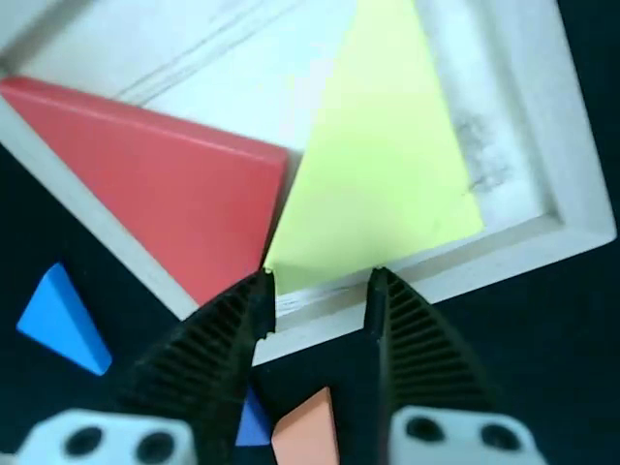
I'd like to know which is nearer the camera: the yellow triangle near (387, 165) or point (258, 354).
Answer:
The yellow triangle near (387, 165), I think.
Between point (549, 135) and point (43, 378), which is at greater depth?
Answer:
Point (43, 378), it's more distant.
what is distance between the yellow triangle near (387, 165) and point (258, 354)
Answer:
Just about 3.2 inches.
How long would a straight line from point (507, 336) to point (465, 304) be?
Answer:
0.8 inches
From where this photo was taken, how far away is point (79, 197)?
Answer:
It's 4.7 inches away.
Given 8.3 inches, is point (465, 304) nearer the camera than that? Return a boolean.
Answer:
true
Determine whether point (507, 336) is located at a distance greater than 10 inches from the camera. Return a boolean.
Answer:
false
